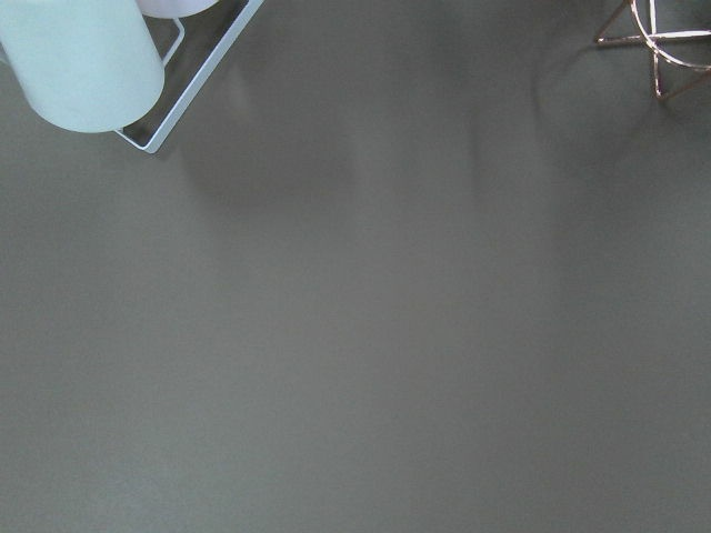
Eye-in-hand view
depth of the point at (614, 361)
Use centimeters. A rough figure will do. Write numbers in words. thirty-six centimetres
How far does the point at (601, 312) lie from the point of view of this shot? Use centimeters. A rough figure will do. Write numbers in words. thirty-six centimetres
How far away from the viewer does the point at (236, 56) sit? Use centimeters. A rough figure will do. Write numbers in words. thirty-eight centimetres
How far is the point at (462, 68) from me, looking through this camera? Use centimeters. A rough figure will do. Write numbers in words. thirty-seven centimetres
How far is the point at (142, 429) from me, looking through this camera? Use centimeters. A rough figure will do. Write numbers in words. thirty-eight centimetres
